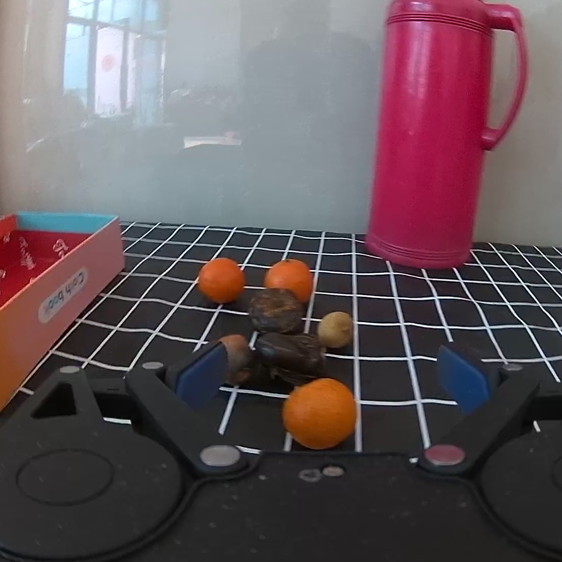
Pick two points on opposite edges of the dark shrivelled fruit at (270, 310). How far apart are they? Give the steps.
Actual size ≈ 4.1 cm
Edges: (248, 310), (303, 310)
Size in the image = 303 − 248 = 55 px
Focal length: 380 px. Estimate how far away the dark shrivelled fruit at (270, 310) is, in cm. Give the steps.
Depth = focal length × actual size / size in the image = 380 × 4.1 / 55 = 28.3 cm
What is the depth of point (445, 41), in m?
0.33
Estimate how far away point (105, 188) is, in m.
0.52
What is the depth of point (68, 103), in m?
0.47
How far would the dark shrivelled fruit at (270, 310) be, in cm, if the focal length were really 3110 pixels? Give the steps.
Depth = focal length × actual size / size in the image = 3110 × 4.1 / 55 = 231.8 cm
